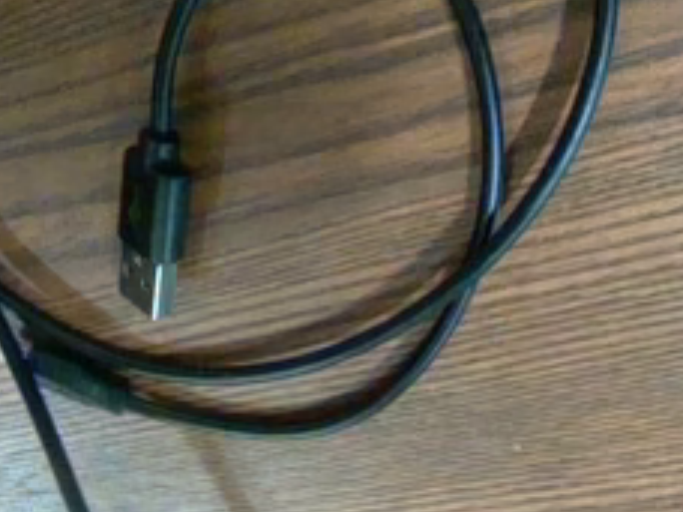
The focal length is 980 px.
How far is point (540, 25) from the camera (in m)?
0.152
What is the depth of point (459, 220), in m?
0.166
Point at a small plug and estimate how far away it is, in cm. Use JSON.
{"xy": [151, 166], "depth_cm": 16.9}
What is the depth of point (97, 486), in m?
0.206
